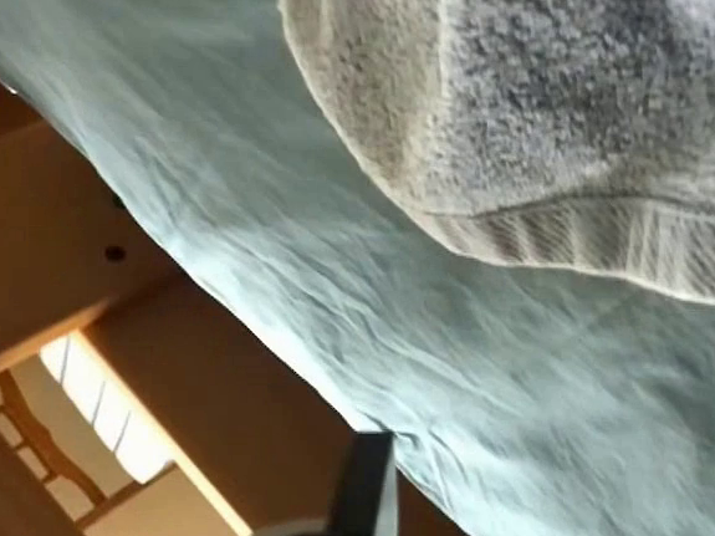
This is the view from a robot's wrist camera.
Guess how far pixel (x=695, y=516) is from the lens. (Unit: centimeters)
About 37.6 cm
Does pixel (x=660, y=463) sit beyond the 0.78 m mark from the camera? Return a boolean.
False
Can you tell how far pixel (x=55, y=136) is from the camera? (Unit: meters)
About 0.636 m
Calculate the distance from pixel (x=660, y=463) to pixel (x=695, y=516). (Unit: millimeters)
About 31 mm
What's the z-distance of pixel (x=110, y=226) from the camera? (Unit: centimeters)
About 61.3 cm
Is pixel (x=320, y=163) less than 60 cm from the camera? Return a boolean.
True
